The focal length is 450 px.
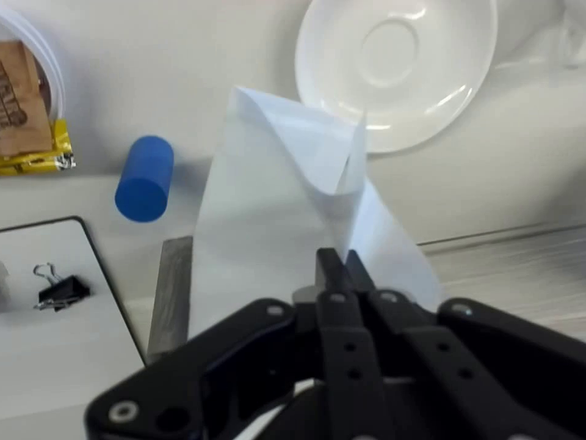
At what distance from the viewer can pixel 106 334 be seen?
1.225 feet

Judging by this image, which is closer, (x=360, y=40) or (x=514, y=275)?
(x=360, y=40)

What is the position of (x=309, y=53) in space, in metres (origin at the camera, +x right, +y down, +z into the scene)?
(0.009, -0.097, 0.263)

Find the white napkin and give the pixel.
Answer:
[256, 220]

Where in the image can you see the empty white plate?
(389,54)

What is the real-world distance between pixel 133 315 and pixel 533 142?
339mm

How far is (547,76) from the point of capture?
0.31 m

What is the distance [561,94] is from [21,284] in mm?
415

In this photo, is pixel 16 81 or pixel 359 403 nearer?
pixel 359 403

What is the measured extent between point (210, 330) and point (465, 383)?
5.8 centimetres

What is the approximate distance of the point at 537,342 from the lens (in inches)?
4.33

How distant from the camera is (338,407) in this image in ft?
0.26

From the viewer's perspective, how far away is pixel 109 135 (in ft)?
0.94

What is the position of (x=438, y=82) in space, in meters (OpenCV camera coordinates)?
(0.091, -0.087, 0.292)

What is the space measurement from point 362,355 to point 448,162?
0.27m

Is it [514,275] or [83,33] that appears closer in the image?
[83,33]

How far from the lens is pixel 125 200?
0.25 meters

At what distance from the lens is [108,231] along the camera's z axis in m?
0.32

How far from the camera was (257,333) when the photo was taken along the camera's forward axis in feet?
0.36
